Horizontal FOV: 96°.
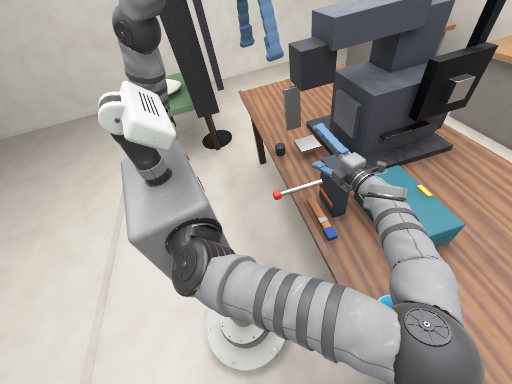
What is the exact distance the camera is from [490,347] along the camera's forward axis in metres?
0.65

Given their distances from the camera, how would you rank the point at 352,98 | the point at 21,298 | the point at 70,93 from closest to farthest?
the point at 352,98, the point at 21,298, the point at 70,93

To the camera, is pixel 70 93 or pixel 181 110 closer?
pixel 181 110

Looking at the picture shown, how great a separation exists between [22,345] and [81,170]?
2.09 m

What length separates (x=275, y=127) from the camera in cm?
158.5

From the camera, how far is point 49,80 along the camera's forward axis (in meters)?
3.77

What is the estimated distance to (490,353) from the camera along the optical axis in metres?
0.64

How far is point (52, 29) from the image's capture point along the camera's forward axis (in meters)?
3.37

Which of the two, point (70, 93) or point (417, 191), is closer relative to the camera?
point (417, 191)

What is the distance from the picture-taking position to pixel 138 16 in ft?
1.52

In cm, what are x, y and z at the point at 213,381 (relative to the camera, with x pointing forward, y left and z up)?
(132.0, 24.6, -109.5)

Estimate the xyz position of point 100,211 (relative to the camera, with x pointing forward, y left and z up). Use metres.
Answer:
(2.450, 1.668, -0.209)

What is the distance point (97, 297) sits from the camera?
1.79 metres

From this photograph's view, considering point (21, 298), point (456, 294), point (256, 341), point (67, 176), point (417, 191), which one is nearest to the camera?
point (456, 294)

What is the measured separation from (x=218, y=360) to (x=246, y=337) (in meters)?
0.26

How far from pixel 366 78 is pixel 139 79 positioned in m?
0.98

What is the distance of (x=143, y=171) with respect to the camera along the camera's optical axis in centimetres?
51.3

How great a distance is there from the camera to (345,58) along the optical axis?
163.94 inches

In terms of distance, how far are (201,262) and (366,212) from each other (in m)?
0.82

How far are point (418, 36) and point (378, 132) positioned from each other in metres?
0.41

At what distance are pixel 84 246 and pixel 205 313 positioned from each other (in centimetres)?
143.4

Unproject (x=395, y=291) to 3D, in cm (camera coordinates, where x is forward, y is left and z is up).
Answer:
(31.2, -19.1, -13.6)

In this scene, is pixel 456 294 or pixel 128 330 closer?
pixel 456 294
